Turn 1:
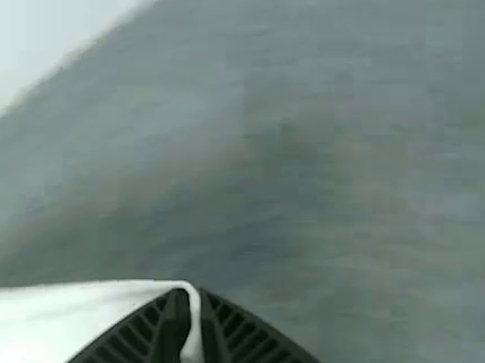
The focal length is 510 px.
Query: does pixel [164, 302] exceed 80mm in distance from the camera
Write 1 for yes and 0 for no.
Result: 1
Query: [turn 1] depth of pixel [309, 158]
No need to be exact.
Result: 372mm
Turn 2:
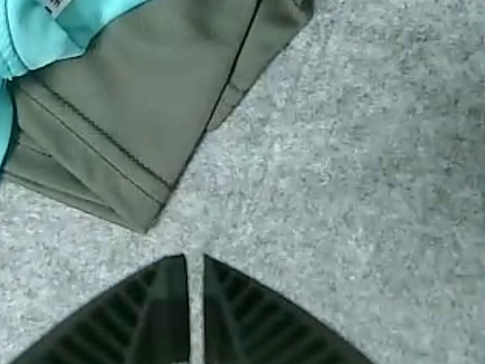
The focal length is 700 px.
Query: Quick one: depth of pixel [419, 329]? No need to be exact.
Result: 243mm
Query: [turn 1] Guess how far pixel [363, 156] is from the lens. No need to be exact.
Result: 365mm
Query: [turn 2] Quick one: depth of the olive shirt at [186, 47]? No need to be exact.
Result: 241mm
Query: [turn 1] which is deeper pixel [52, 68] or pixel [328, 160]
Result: pixel [52, 68]
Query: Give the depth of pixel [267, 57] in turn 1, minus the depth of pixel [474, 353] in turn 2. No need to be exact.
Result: 169mm
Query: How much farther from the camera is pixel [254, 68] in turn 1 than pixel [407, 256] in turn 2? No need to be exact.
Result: 165mm
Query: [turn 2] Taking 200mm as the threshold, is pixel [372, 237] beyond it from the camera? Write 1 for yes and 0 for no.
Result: 1
